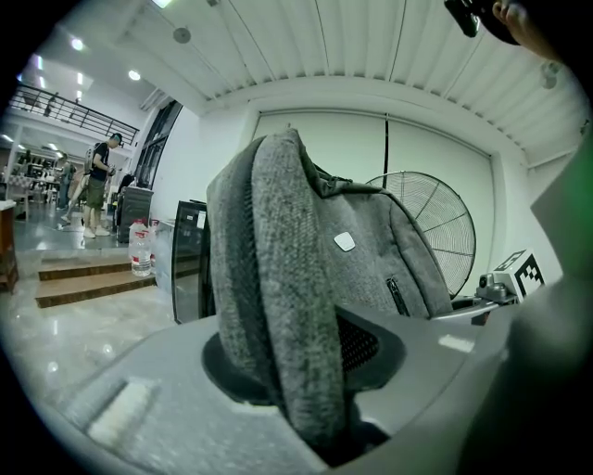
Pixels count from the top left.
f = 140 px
Between pixel [277, 123] and pixel [375, 136], the one lying at greater depth is pixel [277, 123].
For pixel [199, 180] versus pixel [169, 243], closer to the camera is pixel [169, 243].
Pixel [353, 174] is at a depth of one hundred thirty-nine centimetres.
Of pixel [311, 147] and pixel [185, 147], the more remote from the camera is pixel [185, 147].
A straight line from pixel [277, 123] to pixel [375, 136] would be one hundred twenty-nine centimetres long.
